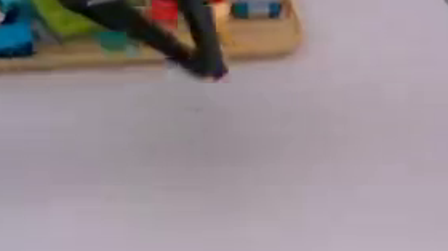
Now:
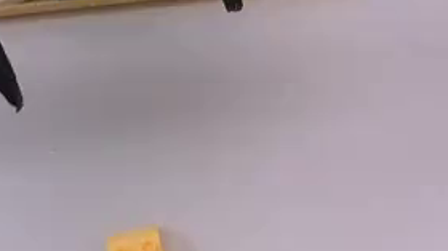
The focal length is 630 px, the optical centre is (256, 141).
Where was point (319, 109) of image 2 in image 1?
[239, 170]
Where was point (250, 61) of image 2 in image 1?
[177, 124]
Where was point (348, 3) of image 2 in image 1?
[269, 75]
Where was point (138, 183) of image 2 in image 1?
[67, 235]
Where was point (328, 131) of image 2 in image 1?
[247, 191]
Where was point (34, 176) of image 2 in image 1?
out of view
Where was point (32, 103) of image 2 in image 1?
out of view
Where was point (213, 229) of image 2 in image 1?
out of view
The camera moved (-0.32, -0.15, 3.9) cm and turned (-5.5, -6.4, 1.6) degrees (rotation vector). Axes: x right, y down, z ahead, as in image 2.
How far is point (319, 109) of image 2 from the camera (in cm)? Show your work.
Same point in image 1: (239, 170)
Lens distortion: small
Corrected for the turn = (239, 170) rotated by (5.5, 6.4, -1.6) degrees = (310, 109)
Parallax in x = 310 − 319 = -9 px, too small to triangulate
Estimated depth ≈ 45.3 cm
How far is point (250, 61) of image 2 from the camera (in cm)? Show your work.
Same point in image 1: (177, 124)
Lens distortion: small
Corrected for the turn = (177, 124) rotated by (5.5, 6.4, -1.6) degrees = (246, 65)
Parallax in x = 246 − 250 = -4 px, too small to triangulate
Estimated depth ≈ 47.9 cm
